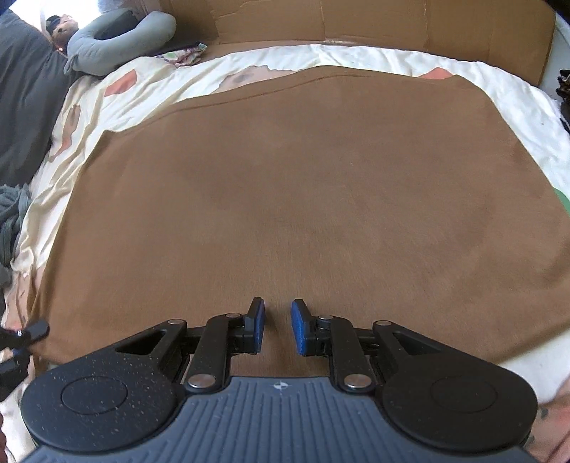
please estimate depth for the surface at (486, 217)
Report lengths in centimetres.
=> 16.3
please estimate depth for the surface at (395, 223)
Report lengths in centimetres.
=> 18.1
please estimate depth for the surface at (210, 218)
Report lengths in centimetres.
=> 21.8
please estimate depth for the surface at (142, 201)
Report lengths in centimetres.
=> 24.7
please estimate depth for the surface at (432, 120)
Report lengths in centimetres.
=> 21.7
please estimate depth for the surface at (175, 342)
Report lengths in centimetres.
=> 7.2
